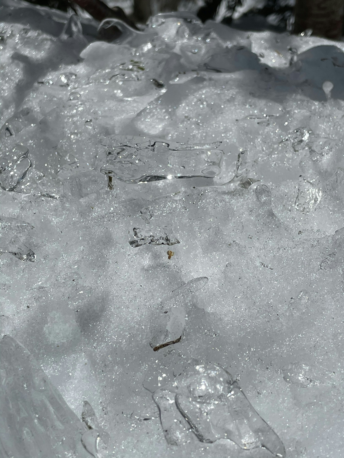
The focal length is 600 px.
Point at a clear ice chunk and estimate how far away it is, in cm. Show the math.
Pixel: (160, 160)
Edge pixels: (107, 160), (222, 160)
Span in pixels = 222 - 107 = 115 px
Real span ≈ 9.0 cm
Depth = focal length * real span / span in pixels = 600 * 9.0 / 115 = 47.0 cm
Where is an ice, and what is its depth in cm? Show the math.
Pixel: (212, 411)
Edge pixels: (158, 389), (284, 447)
Span in pixels = sqrt((284 - 158)^2 + (447 - 389)^2) = 139 px
Real span ≈ 8.5 cm
Depth = focal length * real span / span in pixels = 600 * 8.5 / 139 = 36.7 cm
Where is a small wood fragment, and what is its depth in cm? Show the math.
Pixel: (166, 344)
Edge pixels: (152, 349), (181, 338)
Span in pixels = sqrt((181 - 152)^2 + (349 - 338)^2) = 31 px
Real span ≈ 2.0 cm
Depth = focal length * real span / span in pixels = 600 * 2.0 / 31 = 38.7 cm
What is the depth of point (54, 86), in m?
0.53
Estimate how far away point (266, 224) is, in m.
0.45
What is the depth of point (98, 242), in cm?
44.0
